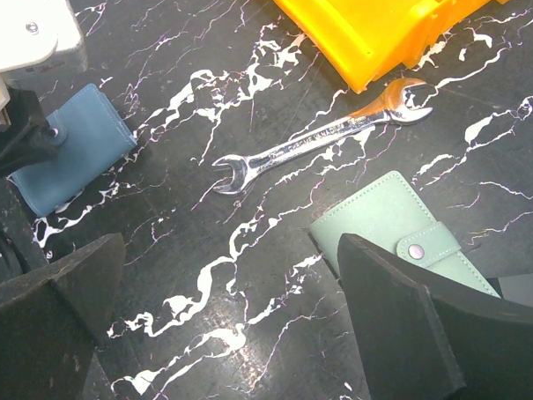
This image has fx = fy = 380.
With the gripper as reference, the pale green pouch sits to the right.
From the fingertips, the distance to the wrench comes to 18.2 centimetres.
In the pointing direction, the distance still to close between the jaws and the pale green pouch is 6.4 centimetres.
